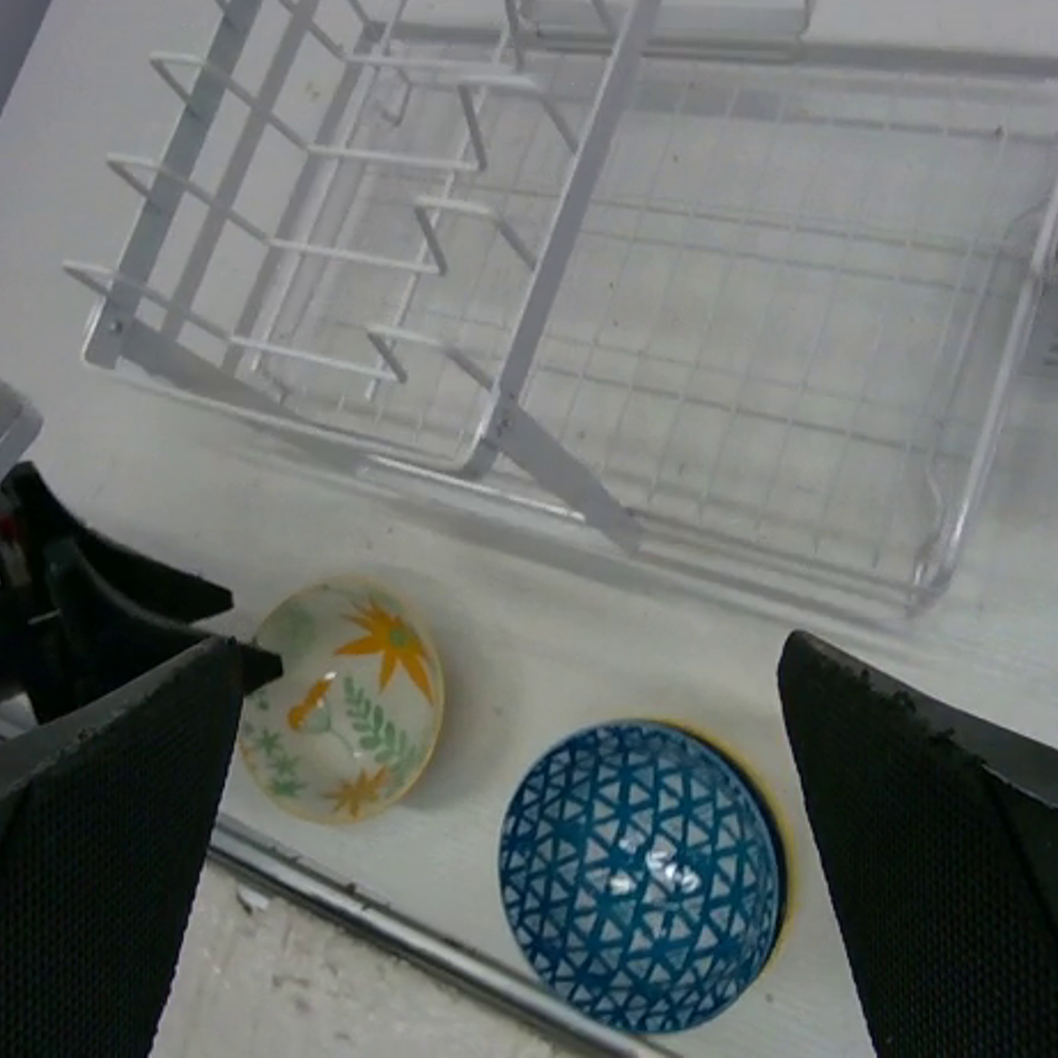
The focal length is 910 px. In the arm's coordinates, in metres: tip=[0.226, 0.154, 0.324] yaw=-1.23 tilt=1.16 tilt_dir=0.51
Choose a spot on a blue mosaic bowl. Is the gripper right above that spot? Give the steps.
Blue mosaic bowl: at (641, 845)
Where the gripper would land: (745, 709)
Error right in the picture ≈ -0.043 m
Error up in the picture ≈ -0.060 m
Picture right, in the arm's axes = (cos(yaw), sin(yaw)) = (cos(-1.23), sin(-1.23)) = (0.334, -0.942)
Picture up, in the arm's axes = (-sin(yaw), cos(yaw)) = (0.942, 0.334)
Move = error right × picture right + error up × picture up = -0.043 × (0.334, -0.942) + (-0.060) × (0.942, 0.334) = (-0.071, 0.020) m
Target = tip + move = (0.226, 0.154) + (-0.071, 0.020) = (0.155, 0.174) m
Length of the move = √((-0.071)² + 0.020²) = 0.074 m
Lined up (within 0.02 m)? 0.074 ≥ 0.02, so no
